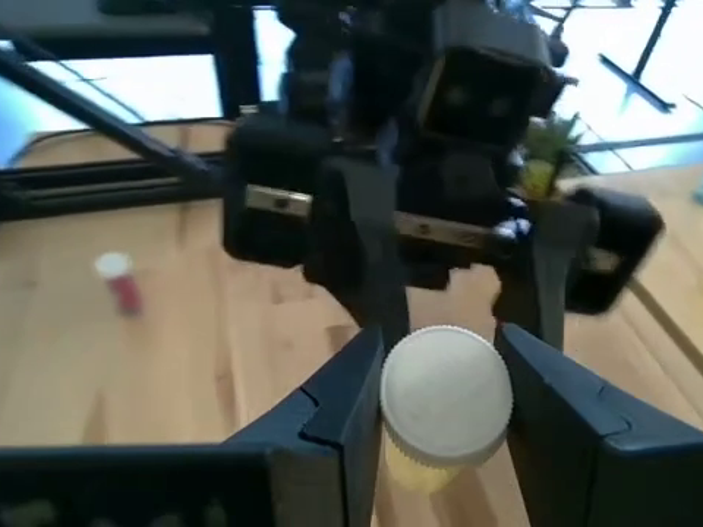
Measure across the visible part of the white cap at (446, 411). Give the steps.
Real span ~ 2.6 cm
Edge pixels: (446, 328), (446, 466)
Span in the image = 466 - 328 = 138 px
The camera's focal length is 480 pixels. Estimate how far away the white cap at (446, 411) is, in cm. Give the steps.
Distance from the camera = focal length * real span / span in the image = 480 * 2.6 / 138 = 9.0 cm
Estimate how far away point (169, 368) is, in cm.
41.6
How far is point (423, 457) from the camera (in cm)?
8.6
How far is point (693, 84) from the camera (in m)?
3.20
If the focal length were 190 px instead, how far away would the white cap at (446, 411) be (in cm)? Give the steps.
Distance from the camera = focal length * real span / span in the image = 190 * 2.6 / 138 = 3.6 cm
